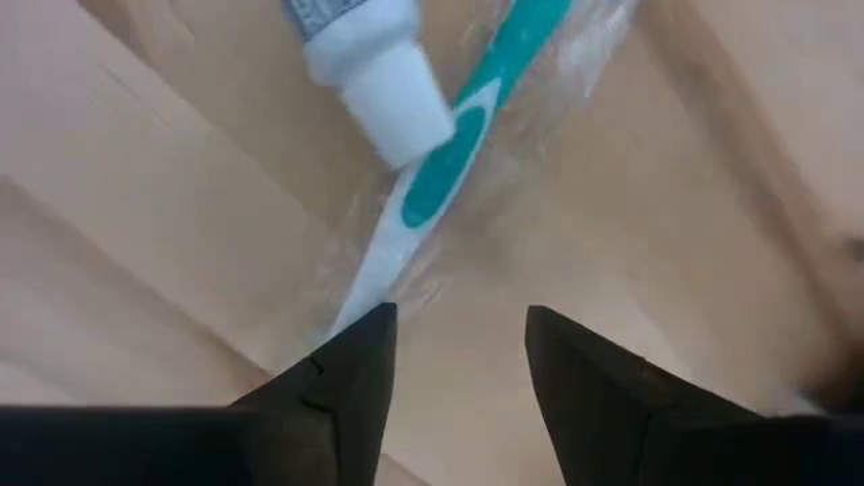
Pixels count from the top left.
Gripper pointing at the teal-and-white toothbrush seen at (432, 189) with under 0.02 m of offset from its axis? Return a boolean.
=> False
